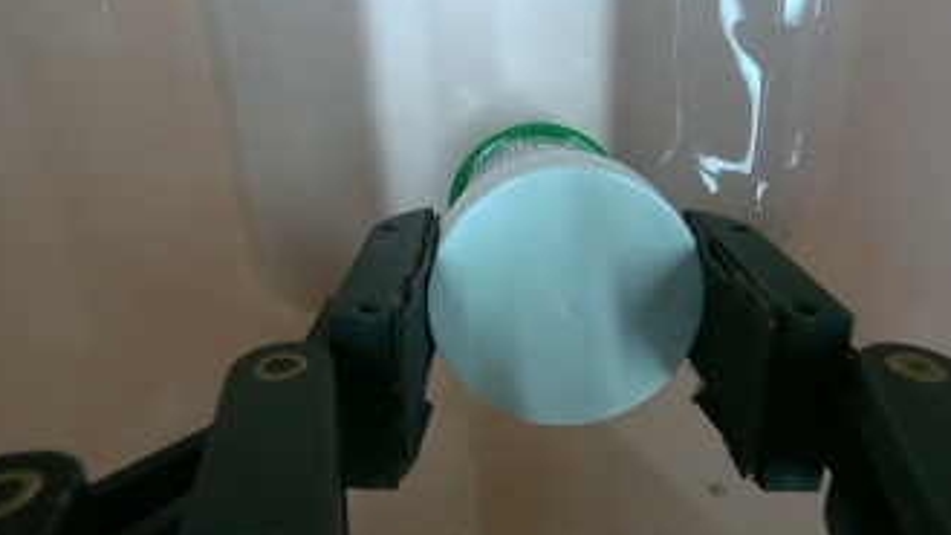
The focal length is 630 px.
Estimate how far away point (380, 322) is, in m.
0.070
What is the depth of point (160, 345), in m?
0.165
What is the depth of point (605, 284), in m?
0.081
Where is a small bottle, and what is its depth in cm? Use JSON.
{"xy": [565, 307], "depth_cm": 8.1}
